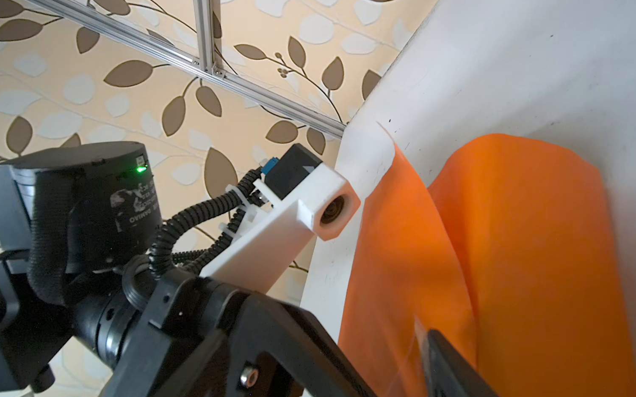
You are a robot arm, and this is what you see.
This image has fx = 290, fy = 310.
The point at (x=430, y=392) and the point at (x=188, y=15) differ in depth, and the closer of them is the point at (x=430, y=392).
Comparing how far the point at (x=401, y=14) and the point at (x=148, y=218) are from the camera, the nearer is the point at (x=148, y=218).
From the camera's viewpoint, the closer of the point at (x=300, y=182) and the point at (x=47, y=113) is the point at (x=300, y=182).
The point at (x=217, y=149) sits 767 mm from the camera.
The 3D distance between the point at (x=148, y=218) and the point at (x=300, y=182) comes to 97 mm.
